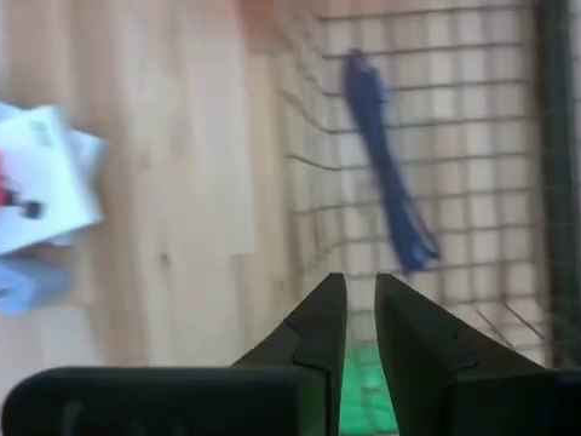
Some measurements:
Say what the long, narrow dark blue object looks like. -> It looks like a folded or bundled length of dark blue material, though it's too blurry to be certain.
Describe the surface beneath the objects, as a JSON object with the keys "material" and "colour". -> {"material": "wood", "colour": "light brown"}
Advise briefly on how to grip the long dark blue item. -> Pinch gently across its narrow middle.
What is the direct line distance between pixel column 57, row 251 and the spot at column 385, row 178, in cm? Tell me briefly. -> I'd say 25.7 centimetres.
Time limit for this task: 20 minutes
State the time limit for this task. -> 20 minutes
